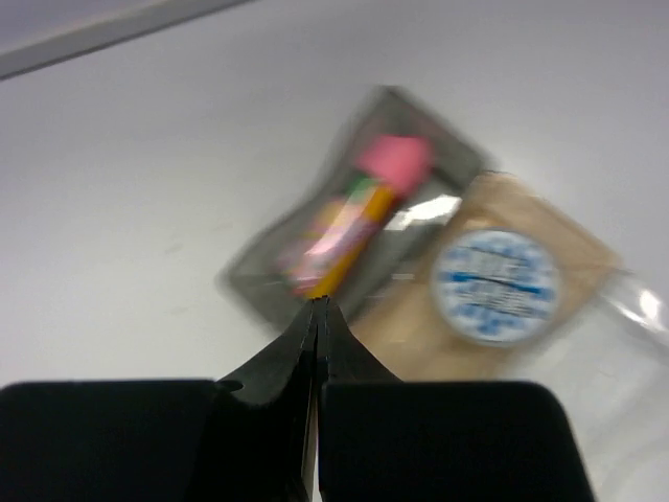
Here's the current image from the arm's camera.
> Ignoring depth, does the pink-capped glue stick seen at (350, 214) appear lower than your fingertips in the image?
no
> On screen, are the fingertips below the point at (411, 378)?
no
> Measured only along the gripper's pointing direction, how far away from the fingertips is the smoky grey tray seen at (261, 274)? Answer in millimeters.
roughly 106 mm
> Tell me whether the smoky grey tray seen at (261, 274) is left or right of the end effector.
left
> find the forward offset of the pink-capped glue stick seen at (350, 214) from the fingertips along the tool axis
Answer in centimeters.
roughly 10.4 cm
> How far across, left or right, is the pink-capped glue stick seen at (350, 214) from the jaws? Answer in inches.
0.6 in right
